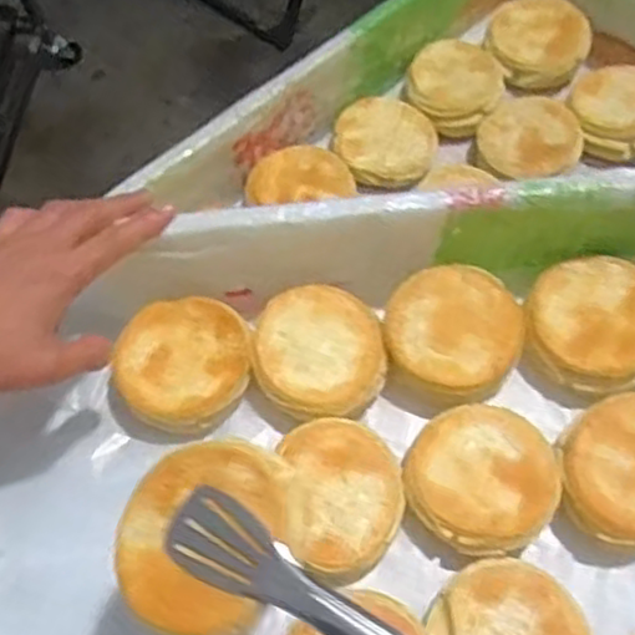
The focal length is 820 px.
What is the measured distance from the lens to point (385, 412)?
0.63 m

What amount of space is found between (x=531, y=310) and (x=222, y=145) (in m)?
0.33

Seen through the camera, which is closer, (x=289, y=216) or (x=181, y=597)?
(x=181, y=597)

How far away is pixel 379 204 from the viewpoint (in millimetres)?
568

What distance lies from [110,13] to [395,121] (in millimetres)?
1725

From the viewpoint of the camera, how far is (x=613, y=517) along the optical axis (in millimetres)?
534

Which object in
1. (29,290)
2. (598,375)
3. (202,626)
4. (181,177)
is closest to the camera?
(202,626)

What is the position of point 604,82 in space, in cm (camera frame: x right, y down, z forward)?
(29.1, -23.8, 83.7)

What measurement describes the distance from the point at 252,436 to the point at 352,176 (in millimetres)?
318

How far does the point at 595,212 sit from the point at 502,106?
30.5cm

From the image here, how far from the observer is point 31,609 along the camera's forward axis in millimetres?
583

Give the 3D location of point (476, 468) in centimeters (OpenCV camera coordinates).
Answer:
(10.8, 10.3, 55.3)

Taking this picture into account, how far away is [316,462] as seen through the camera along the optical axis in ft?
1.84

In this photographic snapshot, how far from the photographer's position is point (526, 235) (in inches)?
23.64

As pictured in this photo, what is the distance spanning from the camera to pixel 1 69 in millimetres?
1863

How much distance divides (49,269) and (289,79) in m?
0.35

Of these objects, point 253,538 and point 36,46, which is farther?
point 36,46

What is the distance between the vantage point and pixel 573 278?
610 mm

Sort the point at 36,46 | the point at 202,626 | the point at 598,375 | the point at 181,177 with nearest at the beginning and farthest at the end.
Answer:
the point at 202,626 < the point at 598,375 < the point at 181,177 < the point at 36,46

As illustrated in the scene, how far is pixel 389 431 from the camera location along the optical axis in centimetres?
62.1

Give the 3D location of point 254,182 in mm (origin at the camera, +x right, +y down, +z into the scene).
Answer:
(-61, -131, 809)

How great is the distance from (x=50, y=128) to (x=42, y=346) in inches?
60.95

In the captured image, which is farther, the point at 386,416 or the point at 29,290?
the point at 386,416
